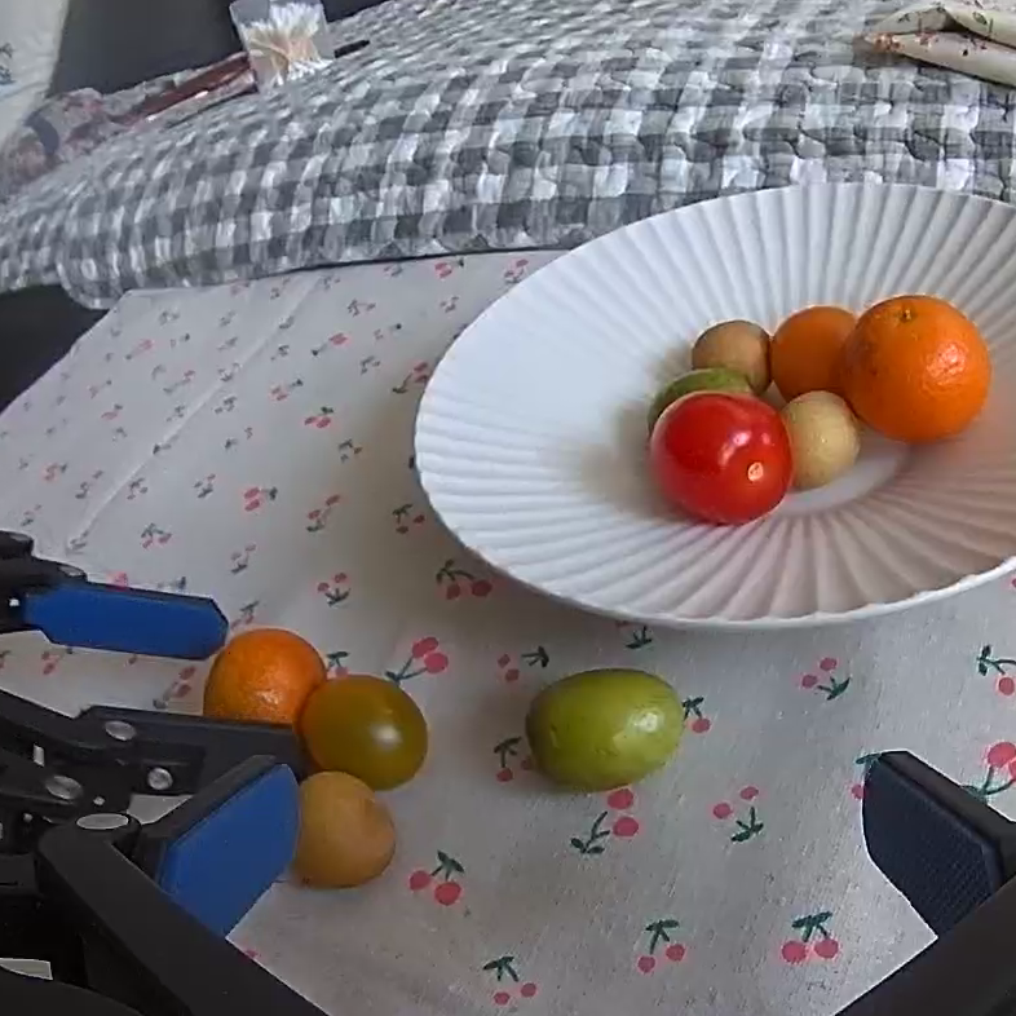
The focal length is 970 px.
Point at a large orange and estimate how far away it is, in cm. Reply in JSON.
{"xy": [915, 361], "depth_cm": 23.9}
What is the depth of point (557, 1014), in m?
0.176
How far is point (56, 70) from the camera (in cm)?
113.1
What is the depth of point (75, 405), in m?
0.474
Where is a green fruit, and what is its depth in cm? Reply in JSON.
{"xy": [599, 728], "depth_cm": 20.7}
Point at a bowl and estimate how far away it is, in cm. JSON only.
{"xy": [534, 407], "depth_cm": 29.8}
